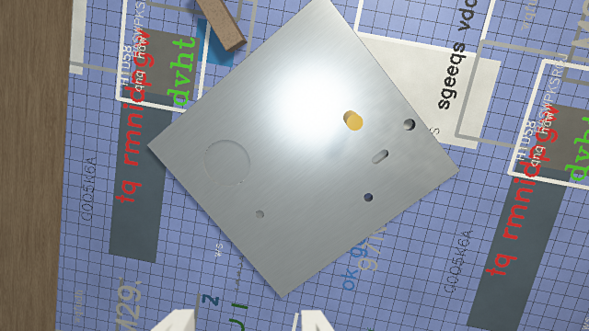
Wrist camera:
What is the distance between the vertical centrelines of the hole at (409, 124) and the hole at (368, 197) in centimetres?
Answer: 8 cm.
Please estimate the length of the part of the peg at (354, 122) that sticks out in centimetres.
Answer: 5 cm.
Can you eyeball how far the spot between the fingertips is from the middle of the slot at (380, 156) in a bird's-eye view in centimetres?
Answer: 7 cm.
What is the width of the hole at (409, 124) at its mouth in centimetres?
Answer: 1 cm.
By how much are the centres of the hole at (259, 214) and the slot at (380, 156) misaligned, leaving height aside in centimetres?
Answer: 13 cm.
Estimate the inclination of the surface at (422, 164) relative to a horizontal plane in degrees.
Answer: 0 deg.
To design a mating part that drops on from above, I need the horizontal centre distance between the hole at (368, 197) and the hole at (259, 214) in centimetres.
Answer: 10 cm.
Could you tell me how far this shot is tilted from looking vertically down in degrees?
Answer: 12 deg.
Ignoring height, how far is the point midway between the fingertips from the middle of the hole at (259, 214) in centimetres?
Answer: 8 cm.
